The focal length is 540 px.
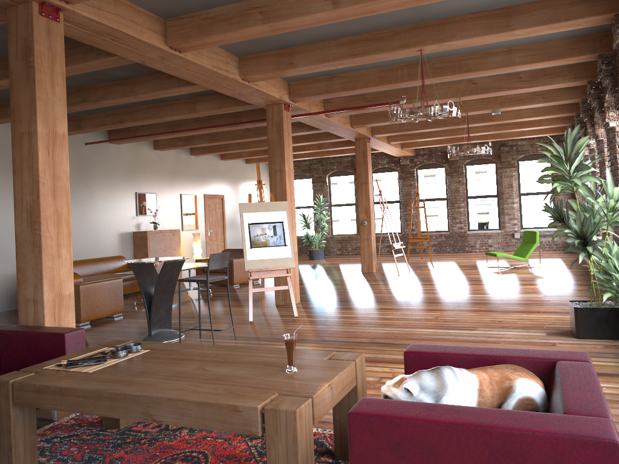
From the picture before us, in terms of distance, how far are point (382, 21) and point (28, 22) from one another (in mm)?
3439

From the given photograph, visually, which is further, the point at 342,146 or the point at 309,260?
the point at 309,260

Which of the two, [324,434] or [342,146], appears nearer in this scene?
[324,434]

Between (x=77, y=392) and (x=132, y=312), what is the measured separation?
593 cm

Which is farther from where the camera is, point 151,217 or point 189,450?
point 151,217

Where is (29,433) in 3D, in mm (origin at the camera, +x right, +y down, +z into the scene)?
(-1465, 1184, 2800)

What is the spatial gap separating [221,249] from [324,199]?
371 cm

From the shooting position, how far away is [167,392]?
7.87 feet

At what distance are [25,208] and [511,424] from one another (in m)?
3.80

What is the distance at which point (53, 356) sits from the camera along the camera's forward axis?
372 cm

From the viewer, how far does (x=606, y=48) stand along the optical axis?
6475mm

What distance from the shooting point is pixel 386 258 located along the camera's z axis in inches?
635

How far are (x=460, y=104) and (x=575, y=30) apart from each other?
193 cm

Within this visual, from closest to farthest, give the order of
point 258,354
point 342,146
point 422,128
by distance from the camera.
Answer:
point 258,354 → point 422,128 → point 342,146

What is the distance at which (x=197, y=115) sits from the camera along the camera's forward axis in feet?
29.3

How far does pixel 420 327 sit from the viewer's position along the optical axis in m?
6.08

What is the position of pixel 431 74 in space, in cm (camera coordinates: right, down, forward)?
(167, -182, 729)

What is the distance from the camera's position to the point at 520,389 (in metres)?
2.23

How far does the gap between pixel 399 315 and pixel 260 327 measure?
1.79 metres

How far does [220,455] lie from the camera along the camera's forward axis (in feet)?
9.64

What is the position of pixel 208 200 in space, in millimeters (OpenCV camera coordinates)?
(-2785, -177, 14818)

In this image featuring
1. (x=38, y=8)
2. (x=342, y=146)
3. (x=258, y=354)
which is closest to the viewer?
(x=258, y=354)

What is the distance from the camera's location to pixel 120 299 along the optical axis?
7904mm
